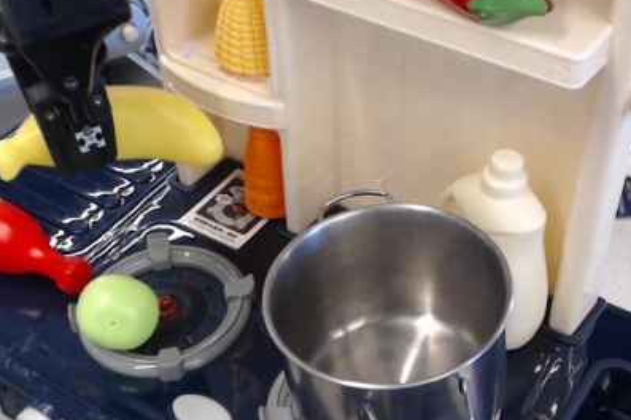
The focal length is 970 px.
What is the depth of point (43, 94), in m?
0.383
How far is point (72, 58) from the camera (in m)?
0.375
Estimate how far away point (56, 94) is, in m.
0.380
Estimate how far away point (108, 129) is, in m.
0.404
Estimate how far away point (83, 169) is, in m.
0.424
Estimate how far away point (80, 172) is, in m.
0.424
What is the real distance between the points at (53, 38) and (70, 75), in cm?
2.4
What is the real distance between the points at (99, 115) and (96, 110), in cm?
0.3
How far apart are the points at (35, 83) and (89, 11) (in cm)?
6.5
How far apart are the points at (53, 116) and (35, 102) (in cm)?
0.8
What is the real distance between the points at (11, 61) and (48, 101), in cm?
5.0
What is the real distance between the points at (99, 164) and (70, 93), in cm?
6.7
